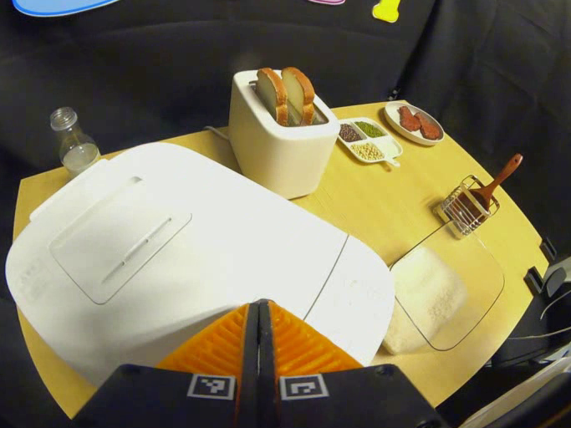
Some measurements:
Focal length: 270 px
How much farther the spot at pixel (x=233, y=7) is than the spot at pixel (x=236, y=217) from the camera: 18 cm.
The direct distance between the spot at pixel (x=233, y=7) and the spot at pixel (x=270, y=260) works out to 54 cm.
Along the camera's viewing axis, the spot at pixel (x=270, y=260) is 17 cm out.
